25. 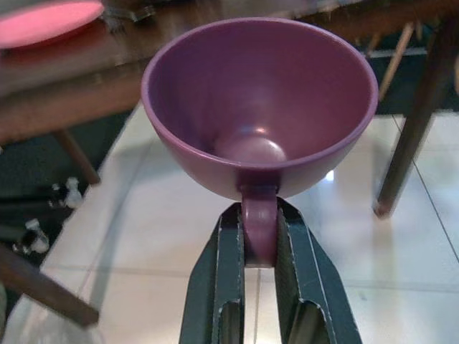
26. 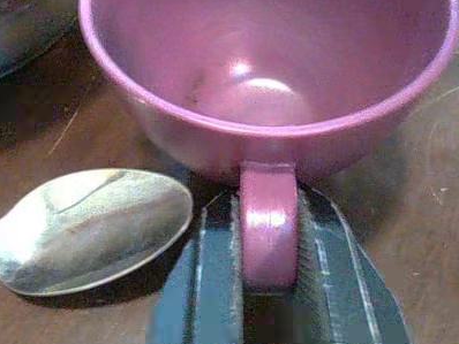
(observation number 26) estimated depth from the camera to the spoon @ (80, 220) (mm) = 152
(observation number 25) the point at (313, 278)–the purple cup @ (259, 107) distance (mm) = 114
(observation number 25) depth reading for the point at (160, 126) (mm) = 93
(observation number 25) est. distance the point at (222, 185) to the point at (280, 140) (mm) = 74
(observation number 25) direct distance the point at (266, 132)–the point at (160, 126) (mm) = 88
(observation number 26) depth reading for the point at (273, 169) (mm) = 100
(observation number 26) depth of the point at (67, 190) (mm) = 159
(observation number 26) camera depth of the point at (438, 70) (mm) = 99
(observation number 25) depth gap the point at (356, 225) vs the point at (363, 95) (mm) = 741
